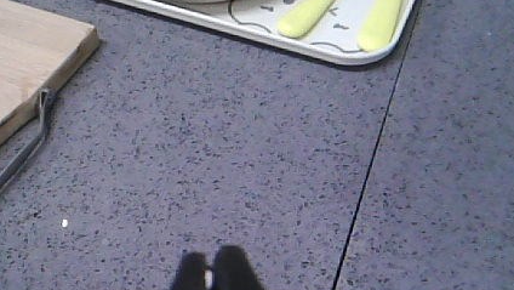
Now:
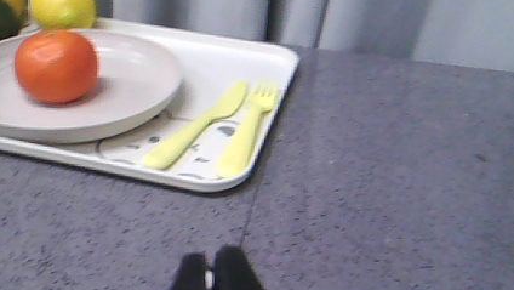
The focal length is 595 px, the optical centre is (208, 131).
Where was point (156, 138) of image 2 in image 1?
out of view
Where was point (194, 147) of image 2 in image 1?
[332, 11]
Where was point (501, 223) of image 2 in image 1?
out of view
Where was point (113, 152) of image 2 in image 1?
[246, 13]
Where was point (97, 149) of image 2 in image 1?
[229, 10]
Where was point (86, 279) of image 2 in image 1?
[227, 152]
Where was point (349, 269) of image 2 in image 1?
[501, 161]
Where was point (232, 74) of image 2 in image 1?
out of view
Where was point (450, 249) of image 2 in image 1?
out of view
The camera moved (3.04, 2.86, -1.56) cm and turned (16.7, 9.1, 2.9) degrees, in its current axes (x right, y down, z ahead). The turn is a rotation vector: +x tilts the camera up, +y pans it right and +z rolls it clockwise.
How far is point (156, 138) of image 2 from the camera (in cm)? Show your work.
In image 1: out of view, so can't triangulate
Estimated depth ≈ 48.8 cm
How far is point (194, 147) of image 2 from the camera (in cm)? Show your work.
In image 1: (332, 11)
Lens distortion: small
Without the rotation = (332, 11) rotated by (-16.7, -9.1, -2.9) degrees = (232, 184)
Parallax in x = 232 - 194 = 38 px
Pixels from centre = 232 - 208 = 24 px
Depth = (focal length * move right - pixels from centre * move ahead) / parallax = (595 * 3.04 - 24 * (-1.56)) / 38 = (1808.8 - (-37.44)) / 38 = 1846.24 / 38 = 48.6 cm
